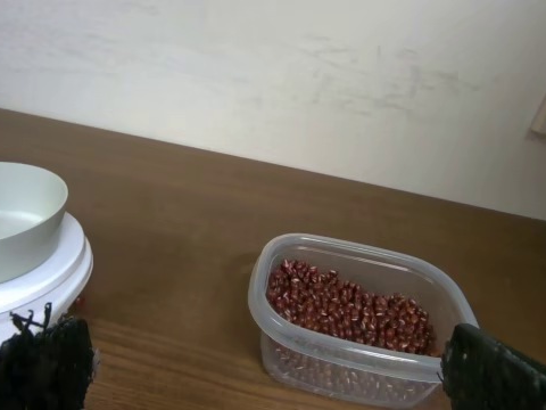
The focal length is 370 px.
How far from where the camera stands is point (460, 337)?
0.291 feet

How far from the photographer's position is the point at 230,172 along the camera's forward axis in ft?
1.88

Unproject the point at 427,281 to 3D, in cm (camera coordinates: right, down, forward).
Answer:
(12.8, 6.4, 30.6)

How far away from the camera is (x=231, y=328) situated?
1.019 ft

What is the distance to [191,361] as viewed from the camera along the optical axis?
27.7 centimetres

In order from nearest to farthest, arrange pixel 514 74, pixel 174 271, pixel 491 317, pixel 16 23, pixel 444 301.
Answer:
pixel 444 301 → pixel 174 271 → pixel 491 317 → pixel 514 74 → pixel 16 23

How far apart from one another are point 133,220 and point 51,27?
0.38m

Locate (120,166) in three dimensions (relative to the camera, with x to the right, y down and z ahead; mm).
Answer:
(-220, -55, 530)

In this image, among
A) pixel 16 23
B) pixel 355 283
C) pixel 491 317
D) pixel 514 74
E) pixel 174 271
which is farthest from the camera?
pixel 16 23

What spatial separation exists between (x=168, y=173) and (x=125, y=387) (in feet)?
1.10

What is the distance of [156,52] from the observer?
0.57 m

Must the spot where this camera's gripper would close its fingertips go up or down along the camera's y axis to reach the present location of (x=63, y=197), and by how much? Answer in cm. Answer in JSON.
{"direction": "up", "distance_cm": 4.0}

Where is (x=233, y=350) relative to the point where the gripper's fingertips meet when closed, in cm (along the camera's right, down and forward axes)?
(-3.1, 8.1, 19.8)

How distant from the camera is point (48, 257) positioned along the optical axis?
0.29 meters

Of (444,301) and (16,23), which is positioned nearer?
(444,301)

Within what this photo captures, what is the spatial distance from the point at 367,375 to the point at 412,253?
0.26m

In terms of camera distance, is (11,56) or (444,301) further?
(11,56)

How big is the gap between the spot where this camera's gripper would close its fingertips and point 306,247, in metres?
0.22

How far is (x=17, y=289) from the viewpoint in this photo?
26.1cm

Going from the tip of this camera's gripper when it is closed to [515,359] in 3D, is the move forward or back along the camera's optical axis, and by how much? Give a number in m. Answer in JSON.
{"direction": "back", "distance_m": 0.024}

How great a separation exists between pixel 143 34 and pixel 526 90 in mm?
574

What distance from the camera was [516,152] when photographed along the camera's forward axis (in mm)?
576

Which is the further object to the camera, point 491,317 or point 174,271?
point 491,317

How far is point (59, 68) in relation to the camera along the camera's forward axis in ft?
1.97

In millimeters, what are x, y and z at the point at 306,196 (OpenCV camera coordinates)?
(50, -13, 548)

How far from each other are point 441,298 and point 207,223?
0.27 metres

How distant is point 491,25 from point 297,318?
491mm
